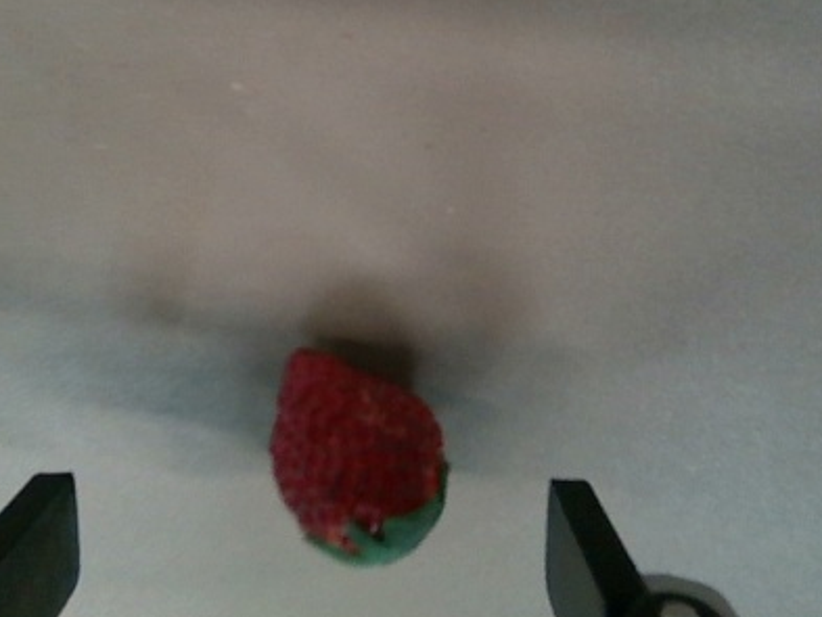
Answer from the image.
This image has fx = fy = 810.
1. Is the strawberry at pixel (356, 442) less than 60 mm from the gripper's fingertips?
Yes
